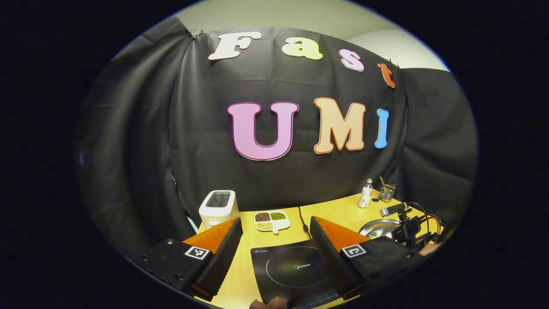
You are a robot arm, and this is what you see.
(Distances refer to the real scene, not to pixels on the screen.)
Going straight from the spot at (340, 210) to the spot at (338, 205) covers 5.6 cm.
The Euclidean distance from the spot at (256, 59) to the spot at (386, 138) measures 95.7 cm.
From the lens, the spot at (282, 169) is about 64.8 cm away.
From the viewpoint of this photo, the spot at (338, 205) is 66.9 cm away.
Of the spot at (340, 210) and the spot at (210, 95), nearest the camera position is the spot at (210, 95).
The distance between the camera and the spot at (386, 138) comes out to 69.7 cm.
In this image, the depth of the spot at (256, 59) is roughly 49.9 cm.
